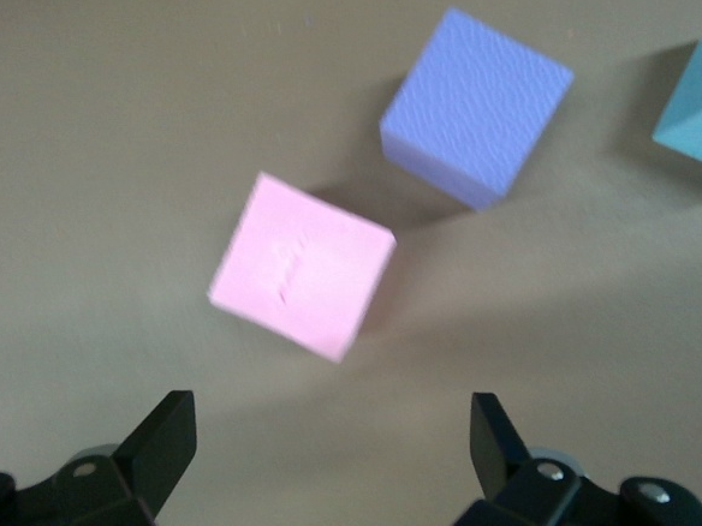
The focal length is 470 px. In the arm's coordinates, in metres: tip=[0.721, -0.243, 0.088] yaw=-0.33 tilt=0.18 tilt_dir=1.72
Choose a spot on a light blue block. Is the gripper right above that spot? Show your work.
Light blue block: at (466, 118)
Spot straight below the gripper: (358, 368)
Gap right in the image ≈ 0.055 m
Gap up in the image ≈ 0.115 m
Image right, in the arm's axes = (cos(yaw), sin(yaw)) = (cos(-0.33), sin(-0.33)) = (0.946, -0.324)
Image up, in the arm's axes = (-sin(yaw), cos(yaw)) = (0.324, 0.946)
Move = gap right * image right + gap up * image up = 0.055 * (0.946, -0.324) + 0.115 * (0.324, 0.946) = (0.089, 0.091) m
Goal = tip + move = (0.721, -0.243) + (0.089, 0.091) = (0.810, -0.152) m
Length of the move = sqrt(0.089^2 + 0.091^2) = 0.127 m
Lined up (within 0.02 m)? 0.127 >= 0.02, so no
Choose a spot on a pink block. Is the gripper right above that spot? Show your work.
Pink block: at (303, 264)
Spot straight below the gripper: (358, 368)
Gap right in the image ≈ -0.016 m
Gap up in the image ≈ 0.056 m
Image right, in the arm's axes = (cos(yaw), sin(yaw)) = (cos(-0.33), sin(-0.33)) = (0.946, -0.324)
Image up, in the arm's axes = (-sin(yaw), cos(yaw)) = (0.324, 0.946)
Move = gap right * image right + gap up * image up = -0.016 * (0.946, -0.324) + 0.056 * (0.324, 0.946) = (0.003, 0.058) m
Goal = tip + move = (0.721, -0.243) + (0.003, 0.058) = (0.724, -0.185) m
Length of the move = sqrt(0.003^2 + 0.058^2) = 0.058 m
Lined up (within 0.02 m)? 0.058 >= 0.02, so no
